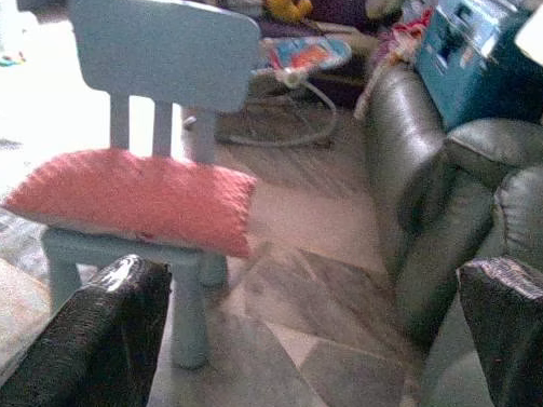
The span of the pillow at (154, 199) along its longest direction is 39.4 cm.
